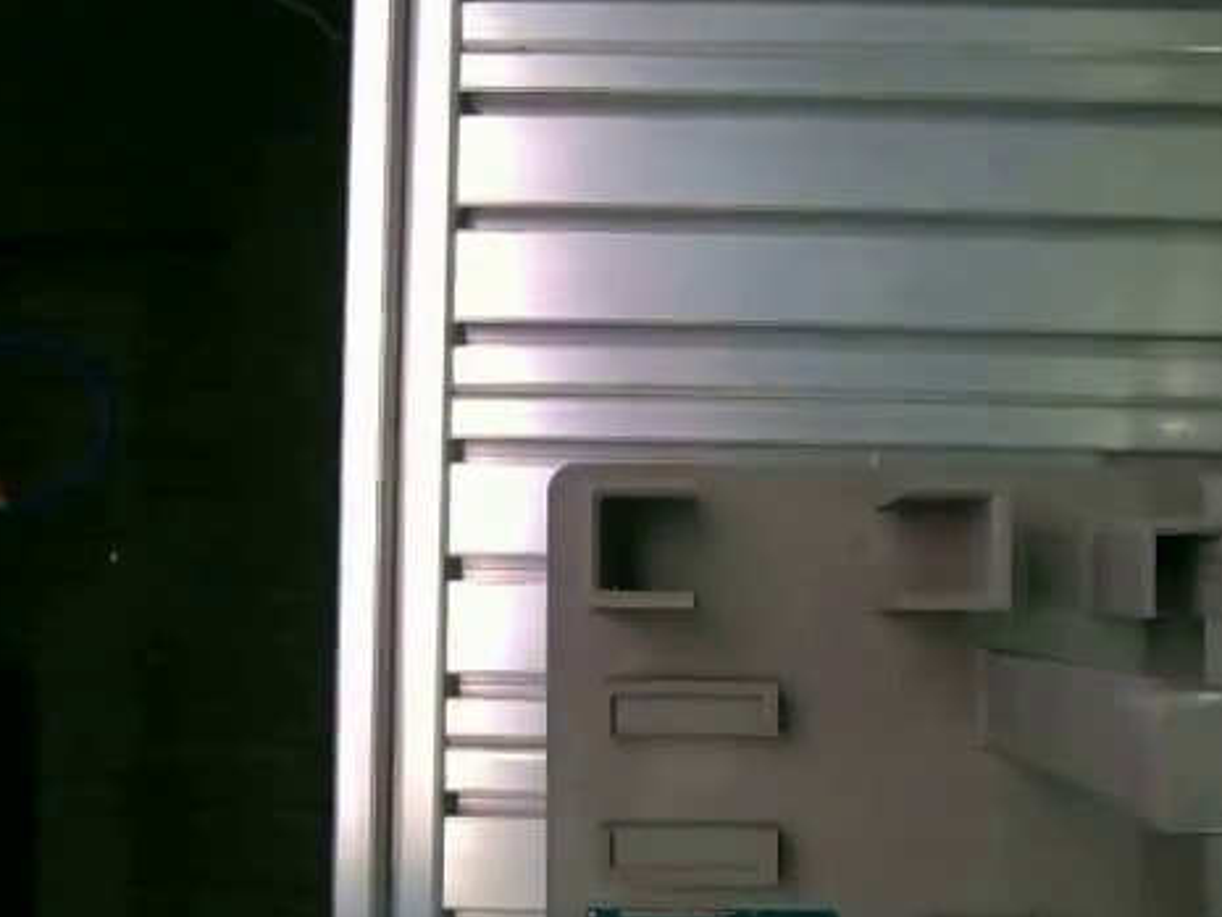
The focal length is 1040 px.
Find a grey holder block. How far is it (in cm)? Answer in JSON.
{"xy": [1191, 760], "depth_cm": 20.4}
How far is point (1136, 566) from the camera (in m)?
0.31
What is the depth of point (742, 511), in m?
0.34
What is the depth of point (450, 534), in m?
0.35
